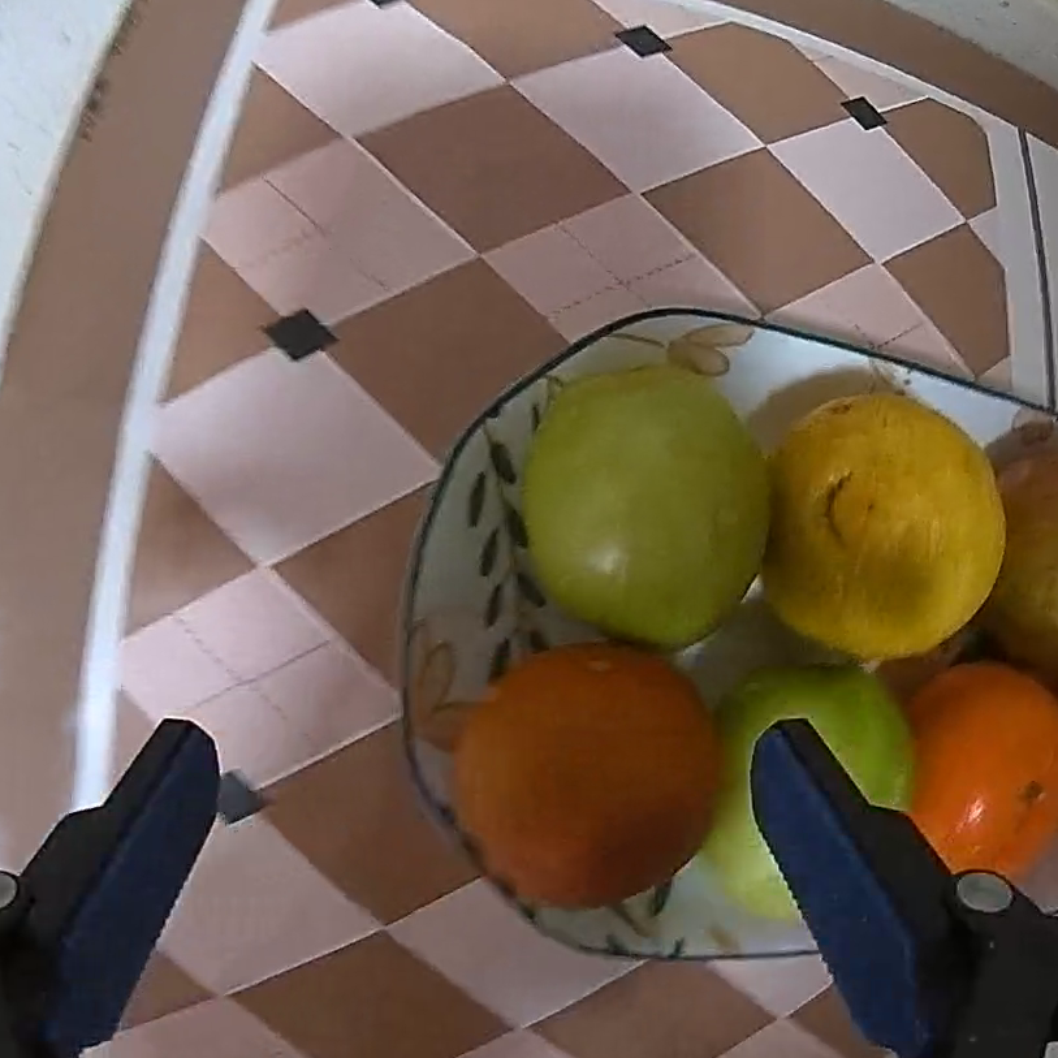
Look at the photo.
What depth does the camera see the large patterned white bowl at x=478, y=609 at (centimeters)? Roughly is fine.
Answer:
About 18cm.
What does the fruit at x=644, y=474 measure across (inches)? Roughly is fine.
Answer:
Probably around 2in.
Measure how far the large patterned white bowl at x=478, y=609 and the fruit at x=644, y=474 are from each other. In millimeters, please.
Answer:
My estimate is 56mm.
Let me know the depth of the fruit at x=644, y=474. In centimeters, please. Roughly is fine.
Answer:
I'd estimate 15cm.
